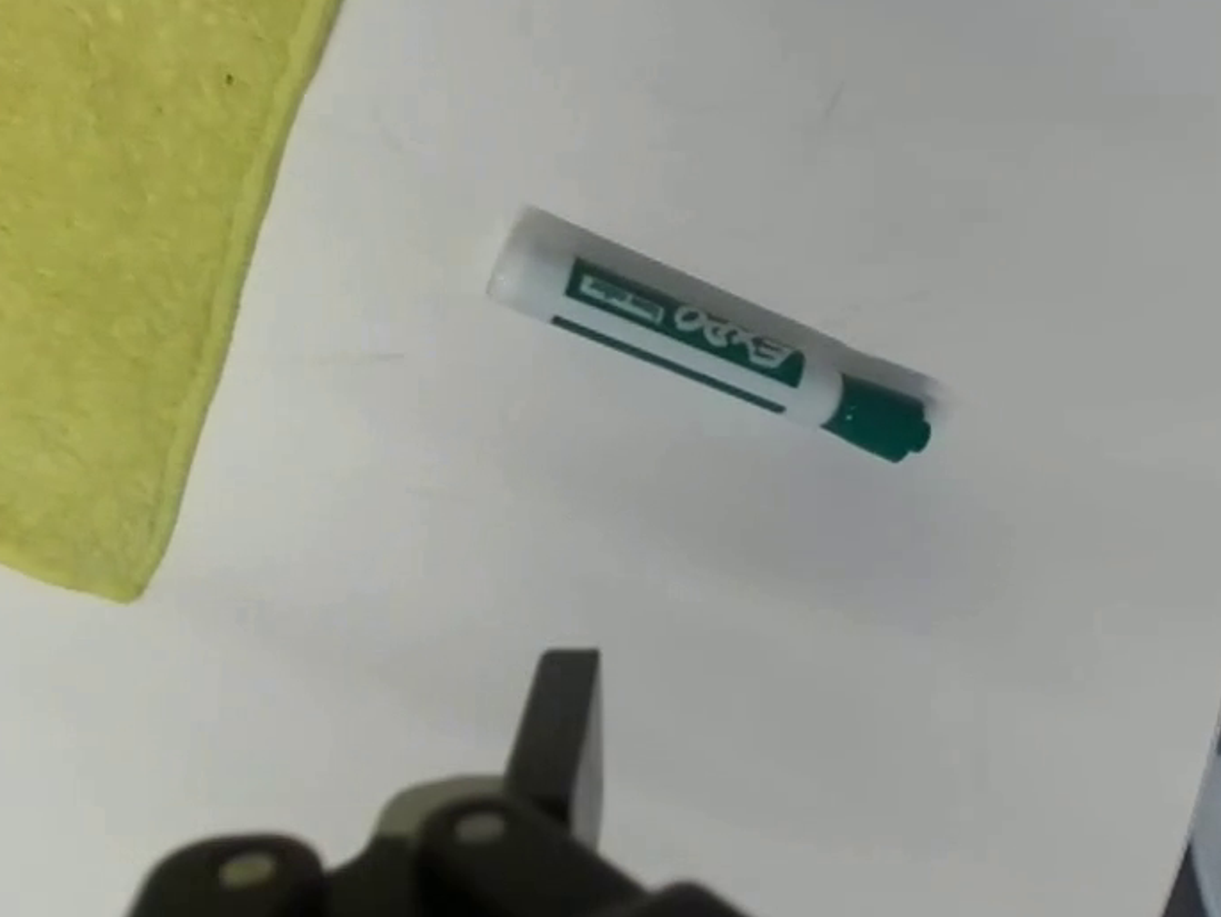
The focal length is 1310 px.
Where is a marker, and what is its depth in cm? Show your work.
Pixel: (556, 278)
Endpoints: (504, 249), (930, 433)
Span in the image = √((930 - 504)² + (433 - 249)²) = 464 px
Actual span ≈ 11.8 cm
Distance from the camera = focal length × actual span / span in the image = 1310 × 11.8 / 464 = 33.3 cm
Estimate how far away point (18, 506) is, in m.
0.339
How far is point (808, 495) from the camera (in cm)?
36.0
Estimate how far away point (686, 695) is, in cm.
38.6
